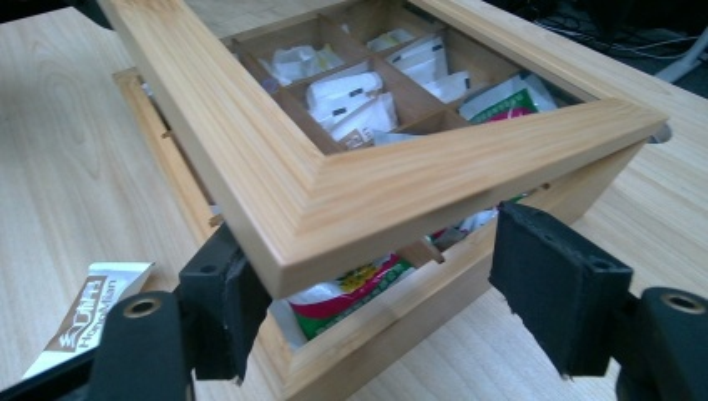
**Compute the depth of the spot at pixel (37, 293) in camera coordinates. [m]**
0.217 m

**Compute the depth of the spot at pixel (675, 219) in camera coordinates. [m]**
0.252 m

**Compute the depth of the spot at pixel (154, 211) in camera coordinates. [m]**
0.255 m

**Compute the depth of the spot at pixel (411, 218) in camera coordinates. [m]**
0.080 m

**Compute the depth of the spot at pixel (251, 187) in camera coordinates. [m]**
0.078 m

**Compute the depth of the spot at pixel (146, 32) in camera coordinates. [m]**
0.127 m

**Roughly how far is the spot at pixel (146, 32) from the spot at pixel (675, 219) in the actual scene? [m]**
0.333 m

